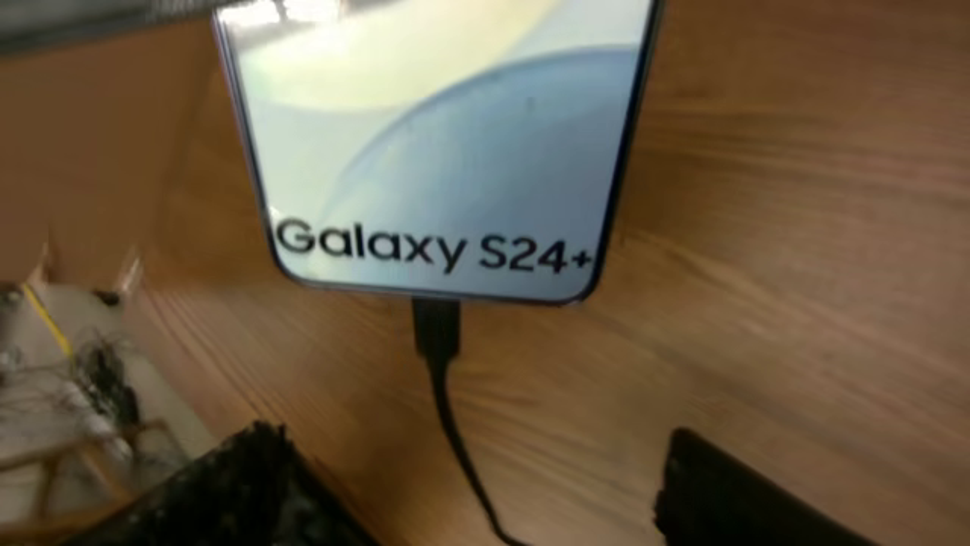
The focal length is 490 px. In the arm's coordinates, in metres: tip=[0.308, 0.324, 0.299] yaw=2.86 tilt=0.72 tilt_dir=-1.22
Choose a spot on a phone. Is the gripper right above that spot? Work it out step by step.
Phone: at (435, 112)
Where the gripper would land: (673, 367)
Gap right in the image: about 0.002 m
Gap up in the image: about 0.060 m
Image right, in the arm's axes = (cos(yaw), sin(yaw)) = (cos(2.86), sin(2.86)) = (-0.961, 0.278)
Image up, in the arm's axes = (-sin(yaw), cos(yaw)) = (-0.278, -0.961)
Move = gap right * image right + gap up * image up = 0.002 * (-0.961, 0.278) + 0.060 * (-0.278, -0.961) = (-0.019, -0.057) m
New position = tip + move = (0.308, 0.324) + (-0.019, -0.057) = (0.289, 0.267) m
Distance to move = sqrt((-0.019)^2 + (-0.057)^2) = 0.060 m
Lined up (within 0.02 m)? 0.060 >= 0.02, so no
